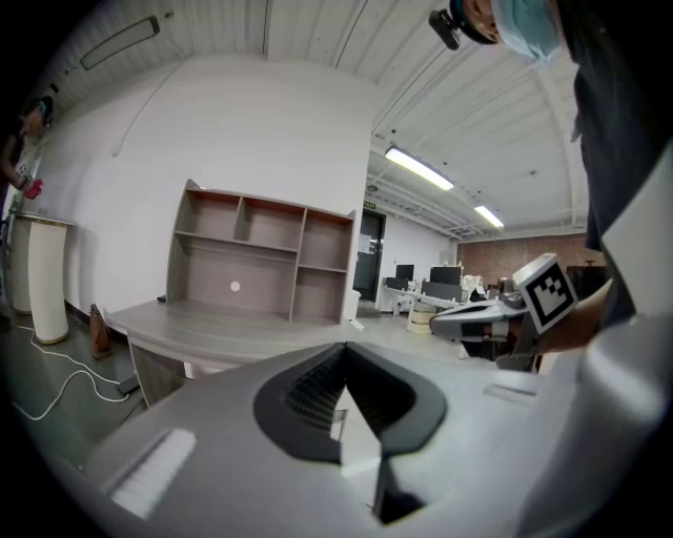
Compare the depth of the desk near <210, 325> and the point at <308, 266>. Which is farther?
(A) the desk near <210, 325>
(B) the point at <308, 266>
B

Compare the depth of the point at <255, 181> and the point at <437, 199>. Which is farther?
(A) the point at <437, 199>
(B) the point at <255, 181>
A

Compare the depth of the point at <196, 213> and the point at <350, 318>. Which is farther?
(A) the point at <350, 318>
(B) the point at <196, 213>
A

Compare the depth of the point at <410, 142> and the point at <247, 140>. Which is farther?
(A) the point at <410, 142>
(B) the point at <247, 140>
A

